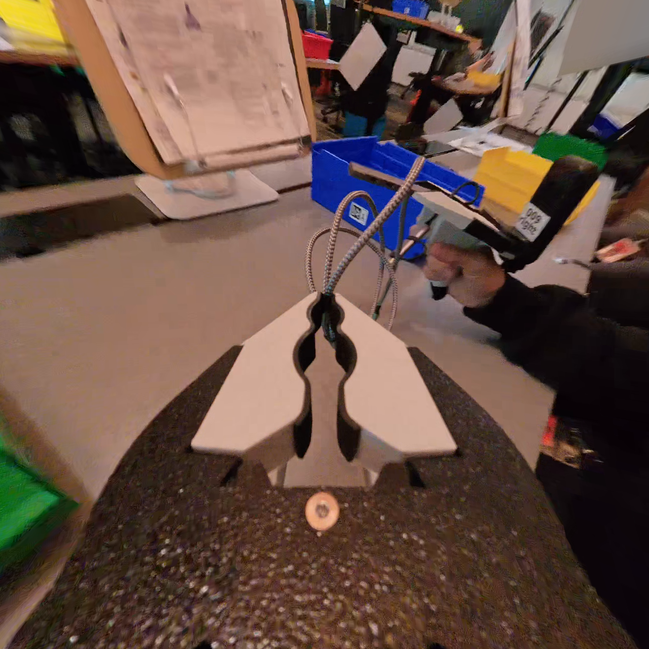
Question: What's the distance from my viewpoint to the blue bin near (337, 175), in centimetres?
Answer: ~50.7 centimeters.

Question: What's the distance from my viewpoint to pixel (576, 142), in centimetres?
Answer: ~115.5 centimeters.

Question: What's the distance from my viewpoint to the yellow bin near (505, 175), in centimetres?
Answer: ~75.2 centimeters.

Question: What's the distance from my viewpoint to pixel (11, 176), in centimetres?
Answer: ~146.5 centimeters.

